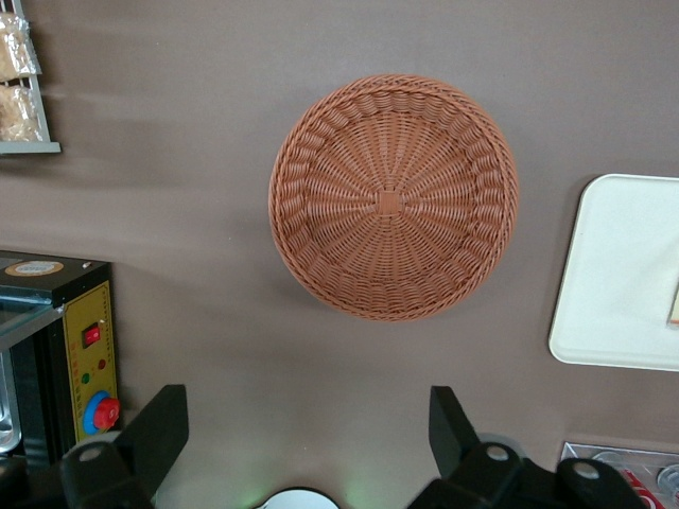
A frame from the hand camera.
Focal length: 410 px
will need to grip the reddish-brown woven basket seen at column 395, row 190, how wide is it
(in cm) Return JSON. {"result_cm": 28.9}
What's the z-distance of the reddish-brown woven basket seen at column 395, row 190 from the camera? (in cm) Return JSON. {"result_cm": 52.5}
